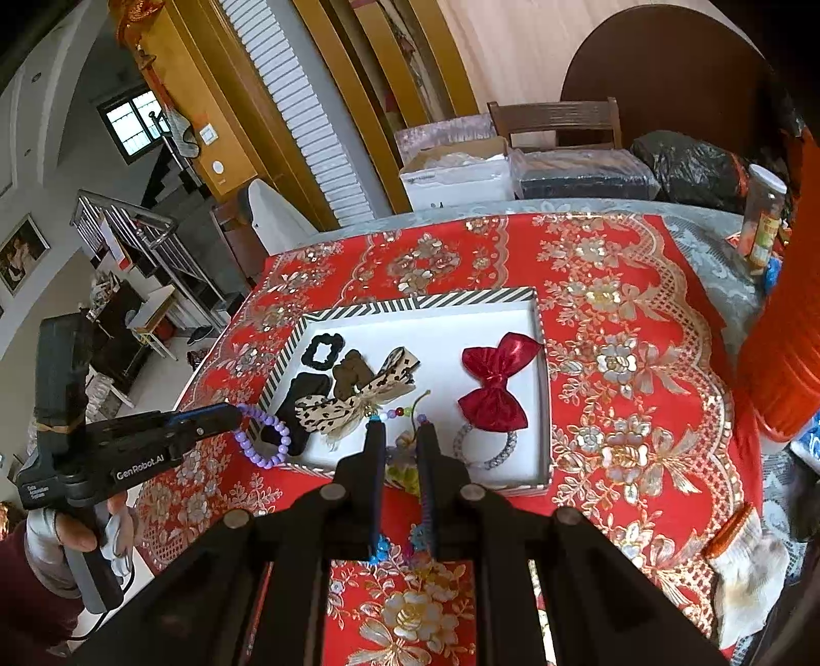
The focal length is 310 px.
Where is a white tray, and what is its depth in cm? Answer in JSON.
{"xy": [434, 327], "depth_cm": 39.4}
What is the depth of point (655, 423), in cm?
21.6
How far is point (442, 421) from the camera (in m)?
0.307
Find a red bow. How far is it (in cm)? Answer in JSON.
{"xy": [491, 408], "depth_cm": 27.6}
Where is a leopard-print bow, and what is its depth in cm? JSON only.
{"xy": [331, 417], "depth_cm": 32.7}
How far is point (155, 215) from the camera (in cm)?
165.3
